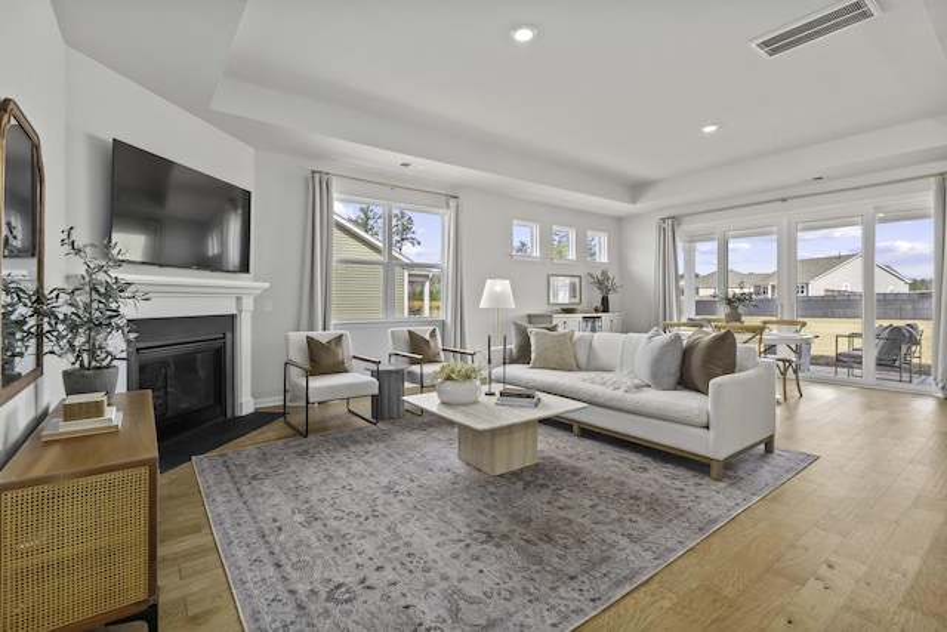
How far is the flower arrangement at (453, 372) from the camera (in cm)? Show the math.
Edge pixels: (432, 376), (480, 372)
Physical size ≈ 31.0 cm
Size in the image = √((480 − 432)² + (376 − 372)²) = 48 px
Focal length ≈ 460 px
Depth = focal length × physical size ÷ size in the image = 460 × 31.0 ÷ 48 = 297.1 cm
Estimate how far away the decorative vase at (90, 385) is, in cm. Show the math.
Edge pixels: (63, 383), (117, 383)
Physical size ≈ 22.9 cm
Size in the image = 117 − 63 = 54 px
Depth = focal length × physical size ÷ size in the image = 460 × 22.9 ÷ 54 = 195.1 cm
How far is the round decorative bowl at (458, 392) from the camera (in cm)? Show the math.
Edge pixels: (436, 393), (481, 391)
Physical size ≈ 28.7 cm
Size in the image = √((481 − 436)² + (393 − 391)²) = 45 px
Depth = focal length × physical size ÷ size in the image = 460 × 28.7 ÷ 45 = 293.4 cm
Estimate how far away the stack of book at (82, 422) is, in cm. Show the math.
Edge pixels: (42, 431), (122, 420)
Physical size ≈ 29.5 cm
Size in the image = √((122 − 42)² + (431 − 420)²) = 81 px
Depth = focal length × physical size ÷ size in the image = 460 × 29.5 ÷ 81 = 167.5 cm
